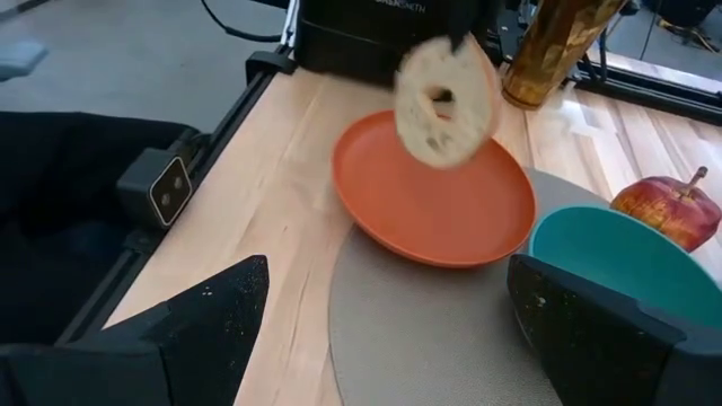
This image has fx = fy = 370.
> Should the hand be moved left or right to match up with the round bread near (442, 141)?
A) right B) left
A) right
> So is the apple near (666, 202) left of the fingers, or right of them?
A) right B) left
A) right
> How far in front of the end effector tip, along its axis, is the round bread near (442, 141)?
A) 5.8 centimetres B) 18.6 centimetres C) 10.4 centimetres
B) 18.6 centimetres
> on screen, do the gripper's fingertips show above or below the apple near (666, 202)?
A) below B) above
A) below
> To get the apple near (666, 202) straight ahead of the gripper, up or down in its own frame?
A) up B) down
B) down
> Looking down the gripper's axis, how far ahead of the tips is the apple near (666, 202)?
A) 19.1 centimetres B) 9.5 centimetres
A) 19.1 centimetres
